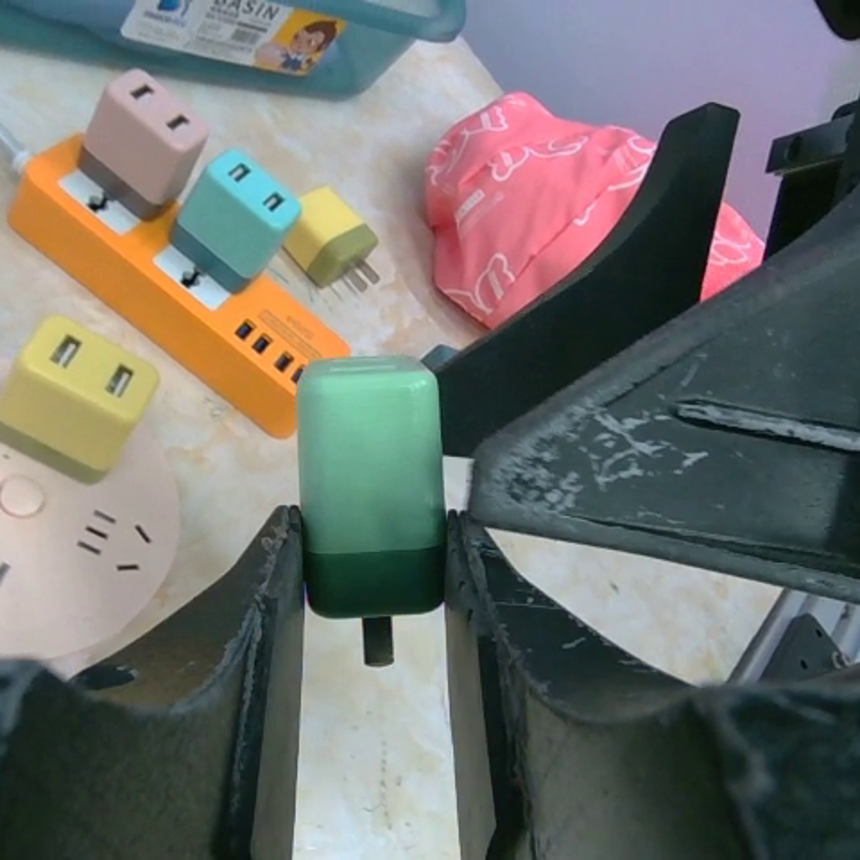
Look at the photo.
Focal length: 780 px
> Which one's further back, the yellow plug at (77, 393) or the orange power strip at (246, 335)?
The orange power strip is more distant.
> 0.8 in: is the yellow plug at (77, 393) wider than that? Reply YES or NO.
YES
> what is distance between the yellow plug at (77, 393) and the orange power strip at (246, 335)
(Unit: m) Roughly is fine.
0.12 m or so.
